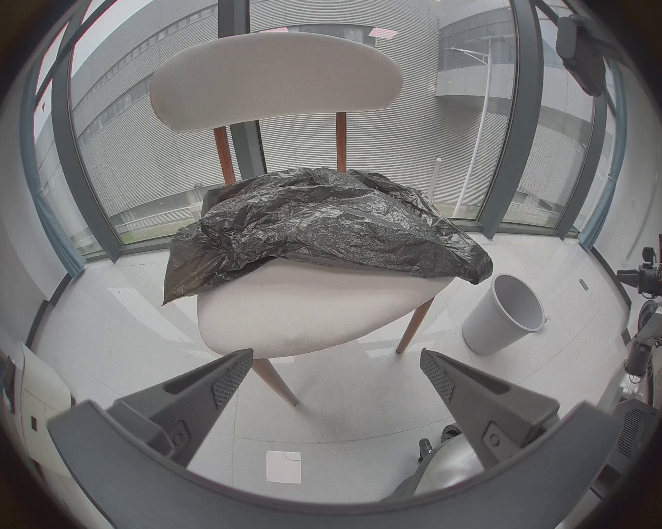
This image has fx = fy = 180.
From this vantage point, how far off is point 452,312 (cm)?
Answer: 65
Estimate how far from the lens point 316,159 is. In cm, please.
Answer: 81
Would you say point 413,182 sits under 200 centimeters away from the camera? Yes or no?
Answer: Yes
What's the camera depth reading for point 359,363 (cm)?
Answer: 54
